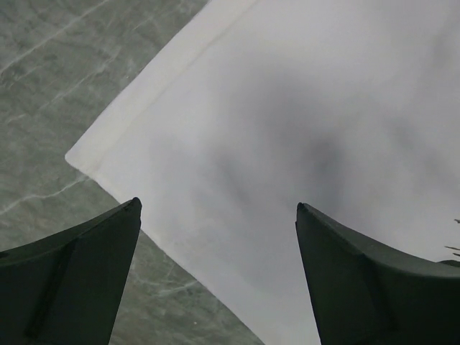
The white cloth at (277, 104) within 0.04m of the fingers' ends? No
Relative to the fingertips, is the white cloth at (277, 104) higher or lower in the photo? Higher
